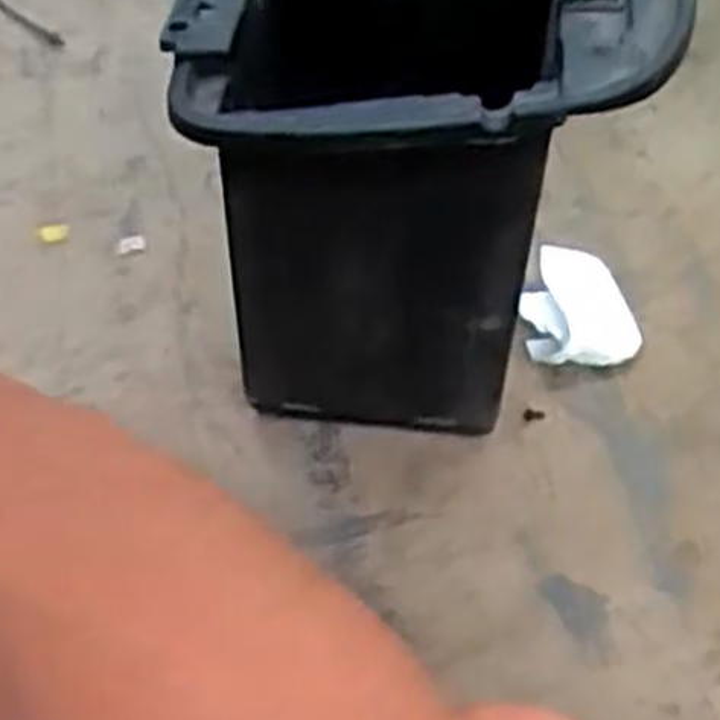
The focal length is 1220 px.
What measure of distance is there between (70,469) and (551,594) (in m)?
0.602

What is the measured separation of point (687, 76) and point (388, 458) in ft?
1.849

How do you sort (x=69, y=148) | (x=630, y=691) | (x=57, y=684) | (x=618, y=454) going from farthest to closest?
(x=69, y=148) → (x=618, y=454) → (x=630, y=691) → (x=57, y=684)

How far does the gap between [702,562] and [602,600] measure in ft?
0.277

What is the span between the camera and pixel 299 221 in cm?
73.4

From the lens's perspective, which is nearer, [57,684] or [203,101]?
[57,684]

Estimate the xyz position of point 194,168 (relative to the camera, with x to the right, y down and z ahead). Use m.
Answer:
(-0.150, -0.174, 1.106)

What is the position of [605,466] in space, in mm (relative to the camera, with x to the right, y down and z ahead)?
(184, 80, 909)

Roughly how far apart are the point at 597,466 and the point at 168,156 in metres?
0.503

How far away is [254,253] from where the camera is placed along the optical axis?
2.523ft

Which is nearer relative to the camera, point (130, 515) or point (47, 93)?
point (130, 515)

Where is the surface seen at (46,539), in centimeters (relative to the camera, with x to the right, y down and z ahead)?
(-6.4, 3.7, 25.6)

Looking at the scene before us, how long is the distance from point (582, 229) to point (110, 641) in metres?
0.871

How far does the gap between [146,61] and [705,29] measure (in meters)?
0.584

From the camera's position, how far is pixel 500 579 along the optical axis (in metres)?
0.839

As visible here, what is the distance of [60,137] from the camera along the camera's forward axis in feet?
3.733

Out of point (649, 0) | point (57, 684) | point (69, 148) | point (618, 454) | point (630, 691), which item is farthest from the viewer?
point (69, 148)

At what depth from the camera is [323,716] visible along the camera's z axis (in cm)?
25.7

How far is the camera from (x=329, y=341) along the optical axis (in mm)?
826

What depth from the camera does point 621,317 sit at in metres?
0.971

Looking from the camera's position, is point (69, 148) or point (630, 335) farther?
point (69, 148)

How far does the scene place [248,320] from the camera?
2.718ft

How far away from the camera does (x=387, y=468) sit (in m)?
0.896
